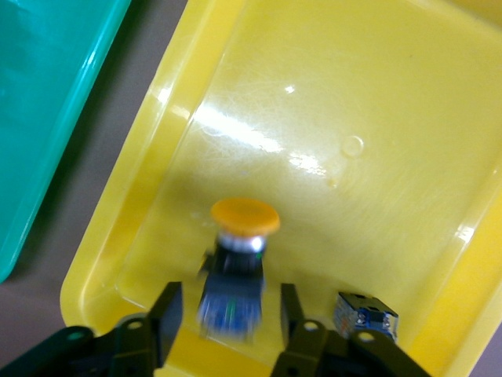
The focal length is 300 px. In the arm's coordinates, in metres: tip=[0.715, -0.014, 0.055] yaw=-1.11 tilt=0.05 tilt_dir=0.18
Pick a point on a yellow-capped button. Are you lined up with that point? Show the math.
Yellow-capped button: pixel (235, 271)
Spot straight below the gripper: (233, 295)
Offset right in the image ~ 0.001 m
Offset up in the image ~ 0.013 m
Image right, in the arm's axes = (cos(yaw), sin(yaw)) = (cos(-1.11), sin(-1.11)) = (0.445, -0.896)
Image up, in the arm's axes = (-sin(yaw), cos(yaw)) = (0.896, 0.445)
Move = offset right * image right + offset up * image up = 0.001 * (0.445, -0.896) + 0.013 * (0.896, 0.445) = (0.012, 0.005) m
Goal = tip + move = (0.715, -0.014) + (0.012, 0.005) = (0.727, -0.009) m
Length of the move = sqrt(0.012**2 + 0.005**2) = 0.013 m
Lined up (within 0.02 m)? 0.013 < 0.02, so yes
